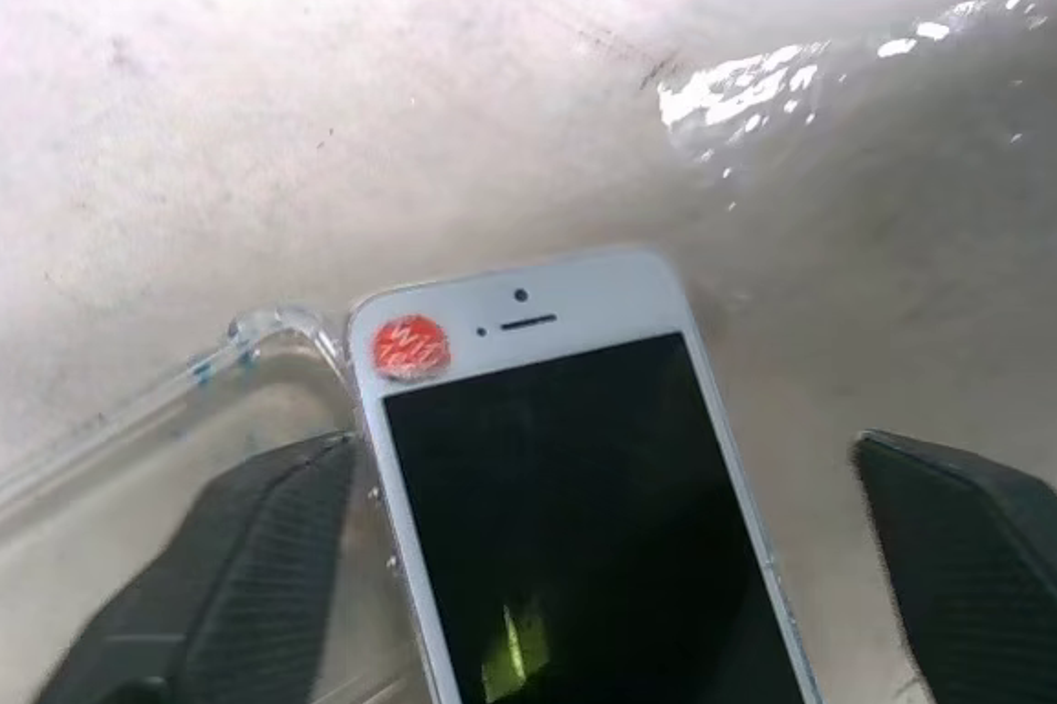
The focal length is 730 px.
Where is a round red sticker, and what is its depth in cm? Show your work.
Position in the image: (411, 347)
Endpoints: (375, 357), (446, 339)
Span in the image = √((446 − 375)² + (357 − 339)²) = 73 px
True span ≈ 1.1 cm
Depth = focal length × true span / span in the image = 730 × 1.1 / 73 = 11.0 cm
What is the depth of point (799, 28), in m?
0.138
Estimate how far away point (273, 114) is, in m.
0.128
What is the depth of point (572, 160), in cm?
13.1
